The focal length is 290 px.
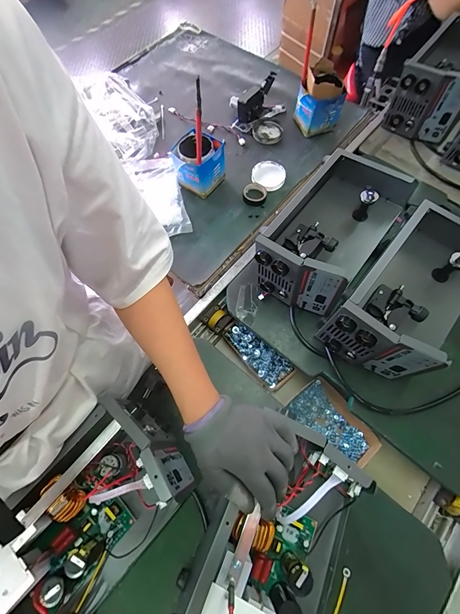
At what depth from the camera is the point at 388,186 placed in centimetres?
56.8

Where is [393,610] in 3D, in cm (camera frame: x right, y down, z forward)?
(24.6, 45.6, 43.3)

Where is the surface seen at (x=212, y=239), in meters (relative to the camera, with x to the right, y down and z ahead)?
(-0.041, -0.160, 0.680)

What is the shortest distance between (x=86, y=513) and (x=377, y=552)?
1.489 ft

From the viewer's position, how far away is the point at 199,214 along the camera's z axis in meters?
0.729

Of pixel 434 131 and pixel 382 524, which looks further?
pixel 434 131

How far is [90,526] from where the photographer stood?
40.2 centimetres

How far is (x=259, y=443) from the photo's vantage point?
347 millimetres

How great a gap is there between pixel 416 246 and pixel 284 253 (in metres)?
0.277

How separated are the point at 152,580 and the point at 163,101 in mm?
1113

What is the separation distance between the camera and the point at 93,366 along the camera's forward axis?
39.3 centimetres

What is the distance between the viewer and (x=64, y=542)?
0.387 metres

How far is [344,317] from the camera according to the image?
0.454 m

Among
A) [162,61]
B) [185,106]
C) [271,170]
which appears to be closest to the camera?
[271,170]

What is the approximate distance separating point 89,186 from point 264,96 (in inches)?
30.03

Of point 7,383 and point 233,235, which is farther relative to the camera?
point 233,235

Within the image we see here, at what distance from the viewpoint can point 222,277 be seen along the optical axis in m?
0.654

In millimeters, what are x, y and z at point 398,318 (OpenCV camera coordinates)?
(277, 19, 475)

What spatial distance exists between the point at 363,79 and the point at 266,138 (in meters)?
0.620

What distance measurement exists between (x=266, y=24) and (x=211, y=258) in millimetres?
2293

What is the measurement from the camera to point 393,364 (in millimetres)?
490

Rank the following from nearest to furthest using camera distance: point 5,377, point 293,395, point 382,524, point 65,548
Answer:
1. point 5,377
2. point 65,548
3. point 382,524
4. point 293,395
